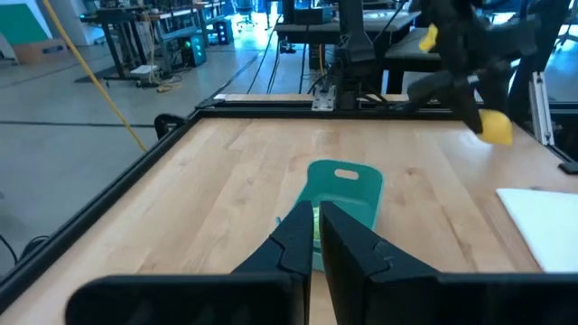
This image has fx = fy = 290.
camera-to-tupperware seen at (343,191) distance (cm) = 43
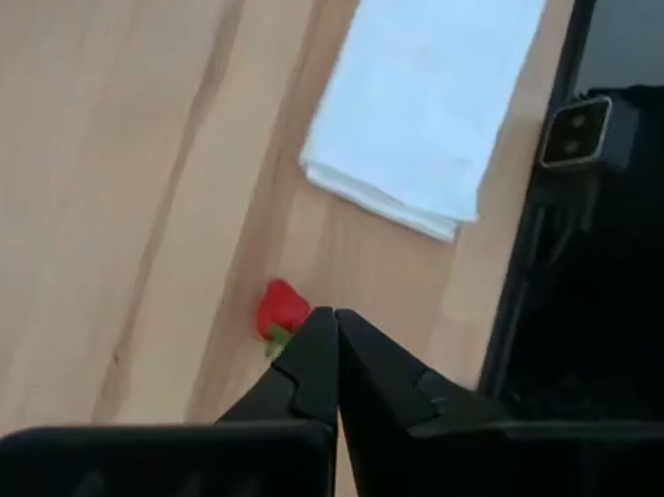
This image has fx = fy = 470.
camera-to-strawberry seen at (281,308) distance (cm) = 25
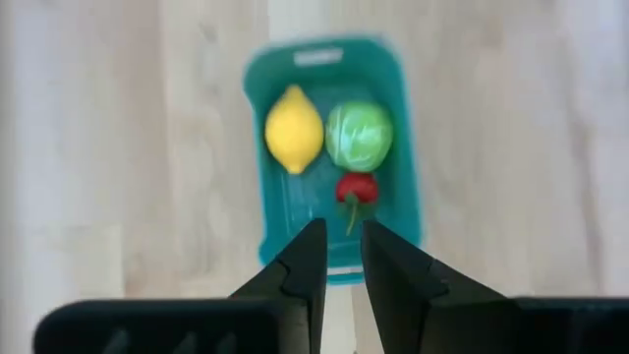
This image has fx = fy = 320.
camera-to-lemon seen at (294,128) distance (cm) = 20
